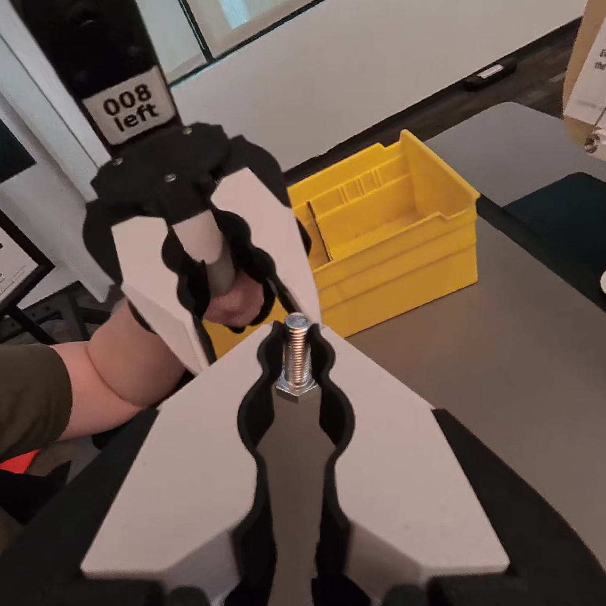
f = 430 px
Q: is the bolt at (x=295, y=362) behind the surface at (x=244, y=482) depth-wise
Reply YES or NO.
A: YES.
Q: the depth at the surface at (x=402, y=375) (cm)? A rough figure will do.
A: 40 cm.
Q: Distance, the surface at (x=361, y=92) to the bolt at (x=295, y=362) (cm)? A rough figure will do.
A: 298 cm.
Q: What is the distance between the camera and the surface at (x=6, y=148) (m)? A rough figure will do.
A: 1.29 m.
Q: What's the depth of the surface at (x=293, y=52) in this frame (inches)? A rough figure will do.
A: 105 in.
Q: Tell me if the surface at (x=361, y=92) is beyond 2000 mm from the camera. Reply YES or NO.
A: YES.
